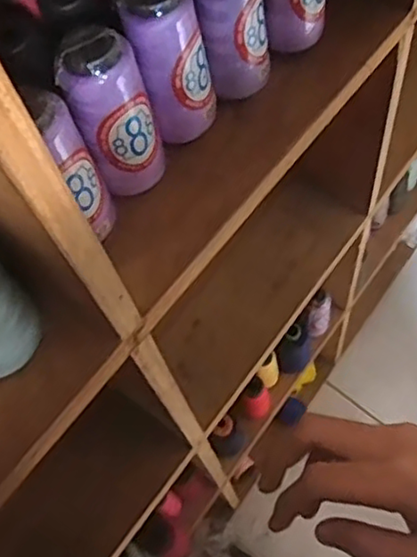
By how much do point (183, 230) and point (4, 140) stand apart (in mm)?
202

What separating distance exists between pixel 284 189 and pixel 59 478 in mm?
399

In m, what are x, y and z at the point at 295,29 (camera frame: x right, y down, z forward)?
(0.063, -0.179, 0.436)

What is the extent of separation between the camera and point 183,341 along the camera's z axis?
2.241ft

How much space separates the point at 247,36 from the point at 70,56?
0.13m

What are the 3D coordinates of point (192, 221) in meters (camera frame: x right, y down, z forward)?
(-0.011, -0.037, 0.408)

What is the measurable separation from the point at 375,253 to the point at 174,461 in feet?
1.90

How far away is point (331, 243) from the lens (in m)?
0.75

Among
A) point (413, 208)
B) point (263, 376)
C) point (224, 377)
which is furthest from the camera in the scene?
point (413, 208)

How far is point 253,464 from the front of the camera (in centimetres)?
121.5

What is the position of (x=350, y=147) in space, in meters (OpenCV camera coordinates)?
(0.172, -0.158, 0.740)

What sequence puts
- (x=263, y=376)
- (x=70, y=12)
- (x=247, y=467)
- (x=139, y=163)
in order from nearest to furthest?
1. (x=70, y=12)
2. (x=139, y=163)
3. (x=263, y=376)
4. (x=247, y=467)

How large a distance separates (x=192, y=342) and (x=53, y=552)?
0.24 m

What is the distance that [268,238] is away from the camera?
29.04 inches

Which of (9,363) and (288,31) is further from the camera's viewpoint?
(288,31)

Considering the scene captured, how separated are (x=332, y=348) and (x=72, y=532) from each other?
77.4 centimetres

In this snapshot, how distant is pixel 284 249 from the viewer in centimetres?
74.0

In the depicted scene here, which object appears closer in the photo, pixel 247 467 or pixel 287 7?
pixel 287 7

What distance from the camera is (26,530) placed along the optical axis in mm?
633

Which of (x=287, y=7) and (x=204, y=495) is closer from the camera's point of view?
(x=287, y=7)

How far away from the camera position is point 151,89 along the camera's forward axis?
382 mm

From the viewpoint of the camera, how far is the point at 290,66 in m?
0.46

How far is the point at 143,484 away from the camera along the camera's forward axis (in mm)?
671
